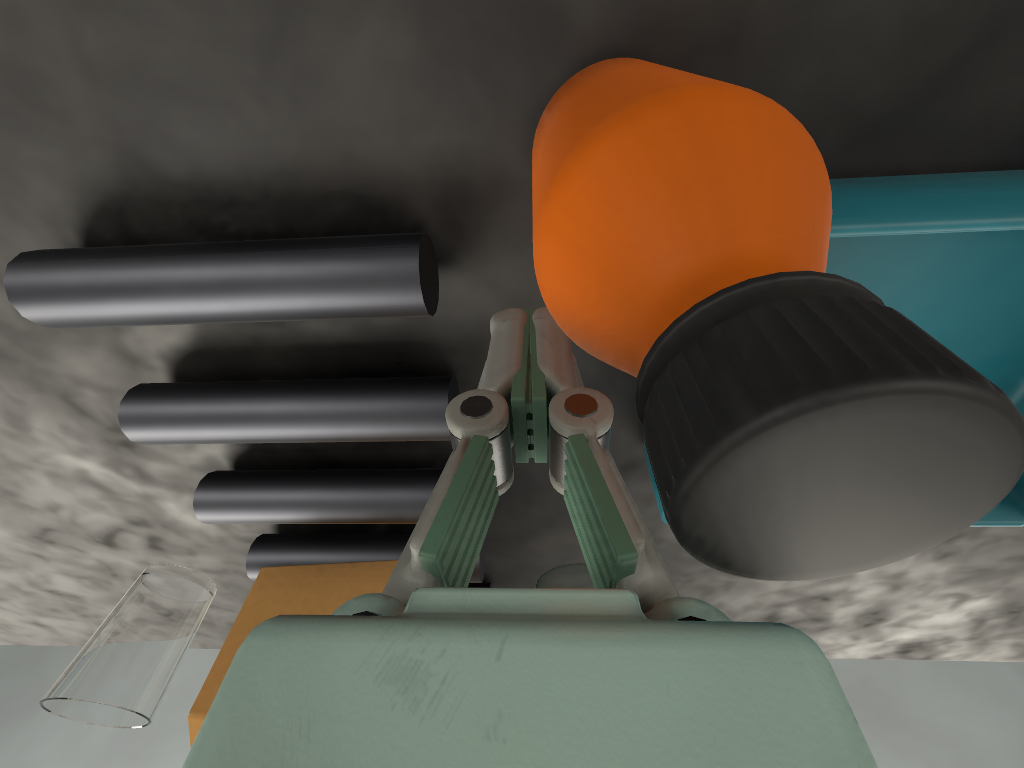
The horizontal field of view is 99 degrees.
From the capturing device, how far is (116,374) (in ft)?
0.765

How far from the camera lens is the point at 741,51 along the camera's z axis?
139 mm

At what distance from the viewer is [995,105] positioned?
146 mm

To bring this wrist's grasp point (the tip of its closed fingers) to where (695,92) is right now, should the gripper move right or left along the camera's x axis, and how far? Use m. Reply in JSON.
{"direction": "right", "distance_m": 0.023}

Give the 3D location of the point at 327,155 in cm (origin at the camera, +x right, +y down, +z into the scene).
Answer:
(-6.9, -8.5, 16.2)

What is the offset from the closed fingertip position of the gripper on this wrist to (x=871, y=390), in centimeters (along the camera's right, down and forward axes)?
(2.1, 0.7, -10.4)

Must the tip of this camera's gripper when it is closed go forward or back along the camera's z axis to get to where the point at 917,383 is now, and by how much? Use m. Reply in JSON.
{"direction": "back", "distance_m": 0.104}

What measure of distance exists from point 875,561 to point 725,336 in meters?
0.030

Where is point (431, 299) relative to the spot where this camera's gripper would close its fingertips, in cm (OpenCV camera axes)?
(-3.8, -2.7, 3.7)

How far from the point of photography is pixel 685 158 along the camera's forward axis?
64mm

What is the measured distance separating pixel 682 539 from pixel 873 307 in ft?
0.094

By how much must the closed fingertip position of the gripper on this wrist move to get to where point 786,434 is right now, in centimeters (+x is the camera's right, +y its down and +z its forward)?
(1.6, 1.0, -10.1)

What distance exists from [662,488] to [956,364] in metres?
0.026

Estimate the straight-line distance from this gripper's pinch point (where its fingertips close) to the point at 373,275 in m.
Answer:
0.068

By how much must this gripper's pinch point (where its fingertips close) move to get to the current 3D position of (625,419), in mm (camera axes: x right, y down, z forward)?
(57, 26, 105)

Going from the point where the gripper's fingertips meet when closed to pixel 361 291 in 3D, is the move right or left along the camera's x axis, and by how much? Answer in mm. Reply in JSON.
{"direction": "left", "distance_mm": 61}

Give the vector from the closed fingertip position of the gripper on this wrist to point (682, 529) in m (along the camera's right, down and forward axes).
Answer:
(0.011, 0.021, -0.092)

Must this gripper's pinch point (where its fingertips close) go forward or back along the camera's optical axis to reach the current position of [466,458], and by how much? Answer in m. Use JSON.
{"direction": "back", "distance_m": 0.044}

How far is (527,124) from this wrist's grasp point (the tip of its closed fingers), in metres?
0.087

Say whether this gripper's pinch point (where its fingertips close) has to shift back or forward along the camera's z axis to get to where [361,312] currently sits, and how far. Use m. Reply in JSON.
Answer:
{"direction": "forward", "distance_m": 0.032}
